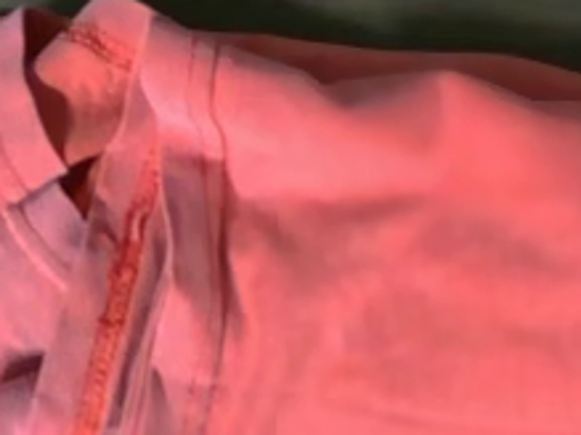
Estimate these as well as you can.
How far off is point (118, 266) from whoever took this picture? (Unit: millimetres)
218mm

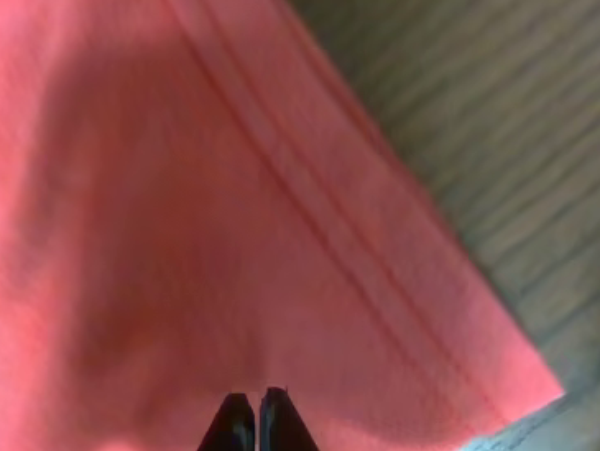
How far off is point (153, 88) from whoever took this picture? (Unit: millimetres)
114mm

